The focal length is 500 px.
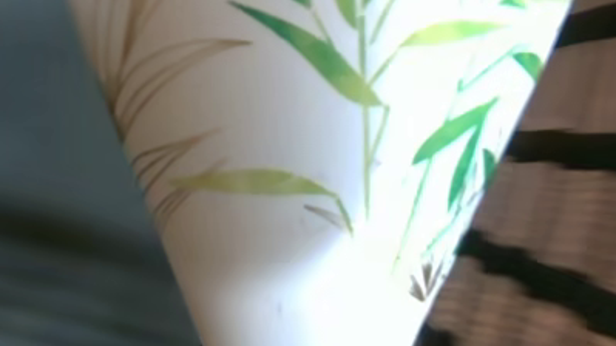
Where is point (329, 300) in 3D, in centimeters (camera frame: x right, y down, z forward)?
(0.3, 1.7, 6.9)

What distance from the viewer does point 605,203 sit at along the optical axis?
35.5 cm

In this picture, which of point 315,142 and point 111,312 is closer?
point 315,142

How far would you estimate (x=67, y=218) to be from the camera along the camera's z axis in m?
0.269

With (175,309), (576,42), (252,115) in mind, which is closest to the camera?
(252,115)

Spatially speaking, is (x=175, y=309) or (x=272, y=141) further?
(x=175, y=309)

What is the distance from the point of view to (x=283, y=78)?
6.4 cm

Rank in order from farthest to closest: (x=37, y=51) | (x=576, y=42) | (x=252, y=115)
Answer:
(x=576, y=42) → (x=37, y=51) → (x=252, y=115)

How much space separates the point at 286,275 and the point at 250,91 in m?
0.025

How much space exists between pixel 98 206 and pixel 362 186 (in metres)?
0.238

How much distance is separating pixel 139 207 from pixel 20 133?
2.89 inches

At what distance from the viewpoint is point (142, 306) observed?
0.280 meters

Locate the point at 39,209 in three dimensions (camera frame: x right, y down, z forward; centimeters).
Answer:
(-14.5, 1.9, 26.6)

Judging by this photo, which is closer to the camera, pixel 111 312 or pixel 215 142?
pixel 215 142

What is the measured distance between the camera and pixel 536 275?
35.0cm

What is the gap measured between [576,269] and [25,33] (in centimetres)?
37.6

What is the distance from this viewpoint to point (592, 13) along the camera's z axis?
1.118 feet

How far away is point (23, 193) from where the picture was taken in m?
0.263

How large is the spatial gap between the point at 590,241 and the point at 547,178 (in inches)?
2.20

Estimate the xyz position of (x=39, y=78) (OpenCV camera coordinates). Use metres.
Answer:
(-0.143, -0.051, 0.259)

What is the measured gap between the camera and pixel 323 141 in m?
0.066

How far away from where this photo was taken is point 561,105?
1.125 ft

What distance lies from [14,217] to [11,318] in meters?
0.056
